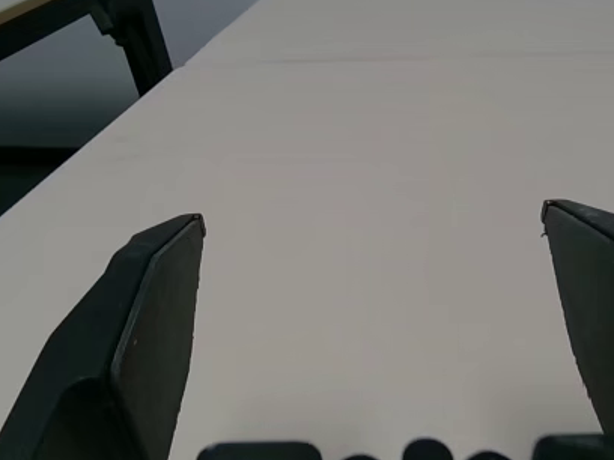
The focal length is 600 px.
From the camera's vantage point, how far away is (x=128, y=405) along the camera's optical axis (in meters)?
0.08

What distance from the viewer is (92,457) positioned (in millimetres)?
82

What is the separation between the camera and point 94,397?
0.08 metres

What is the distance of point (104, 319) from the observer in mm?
88

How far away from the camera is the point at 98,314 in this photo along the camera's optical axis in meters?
0.09

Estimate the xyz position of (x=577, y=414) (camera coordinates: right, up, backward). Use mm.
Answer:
(88, -60, -190)

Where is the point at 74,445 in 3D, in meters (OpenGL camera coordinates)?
(-0.029, -0.027, -0.077)

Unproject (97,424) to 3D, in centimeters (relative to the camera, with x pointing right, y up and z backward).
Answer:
(-2.8, -2.6, -8.2)

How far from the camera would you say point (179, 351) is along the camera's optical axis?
0.360 feet

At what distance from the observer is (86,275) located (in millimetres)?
292

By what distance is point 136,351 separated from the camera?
3.44 inches

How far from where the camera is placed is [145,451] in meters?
0.09
